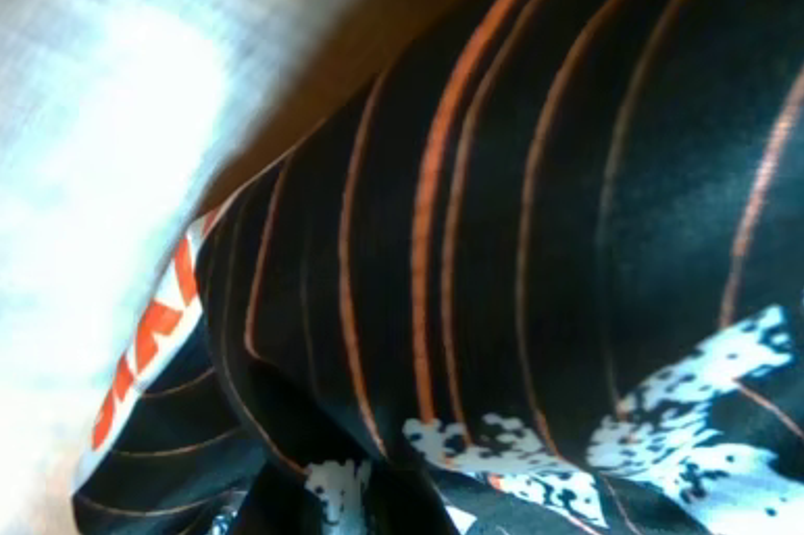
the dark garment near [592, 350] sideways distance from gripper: 1 inch to the right
